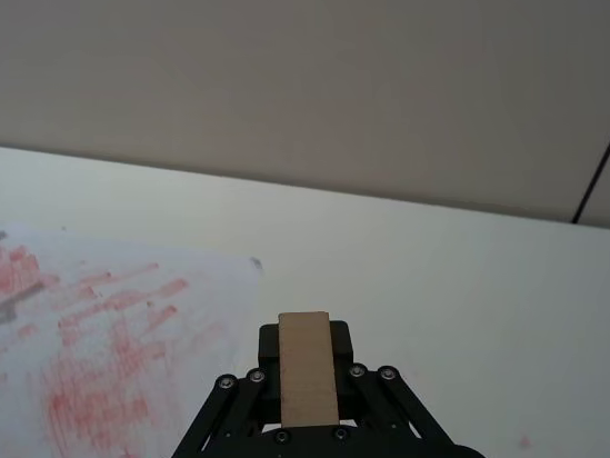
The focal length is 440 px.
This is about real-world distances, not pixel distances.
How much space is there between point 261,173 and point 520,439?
13.40 inches

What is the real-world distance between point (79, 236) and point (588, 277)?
0.443 metres

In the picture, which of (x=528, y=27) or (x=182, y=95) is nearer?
(x=528, y=27)

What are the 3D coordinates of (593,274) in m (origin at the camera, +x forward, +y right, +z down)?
(0.364, 0.239, 0.037)

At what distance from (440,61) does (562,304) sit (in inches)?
8.66

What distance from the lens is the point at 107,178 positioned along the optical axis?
0.470 metres

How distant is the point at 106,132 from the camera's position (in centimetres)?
49.3

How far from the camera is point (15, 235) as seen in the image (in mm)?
394

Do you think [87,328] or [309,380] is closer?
[309,380]

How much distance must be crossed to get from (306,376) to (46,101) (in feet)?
1.609

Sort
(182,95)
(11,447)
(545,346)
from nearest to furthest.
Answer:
(11,447) < (545,346) < (182,95)

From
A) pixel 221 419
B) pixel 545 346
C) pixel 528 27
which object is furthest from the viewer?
pixel 528 27

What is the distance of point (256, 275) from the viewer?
1.184 feet

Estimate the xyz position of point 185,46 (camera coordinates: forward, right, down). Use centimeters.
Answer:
(40.8, -11.4, -17.4)

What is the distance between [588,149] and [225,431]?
16.32 inches

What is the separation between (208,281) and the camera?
0.355 metres

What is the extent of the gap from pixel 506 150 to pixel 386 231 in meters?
0.138

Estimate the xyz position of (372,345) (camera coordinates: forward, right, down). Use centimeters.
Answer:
(31.0, 4.8, 8.2)

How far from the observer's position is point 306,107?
0.424m

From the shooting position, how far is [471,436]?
26.0 centimetres

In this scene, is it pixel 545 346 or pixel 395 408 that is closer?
pixel 395 408

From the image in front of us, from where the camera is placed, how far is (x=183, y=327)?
32.0 centimetres

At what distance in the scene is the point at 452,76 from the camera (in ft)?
1.243
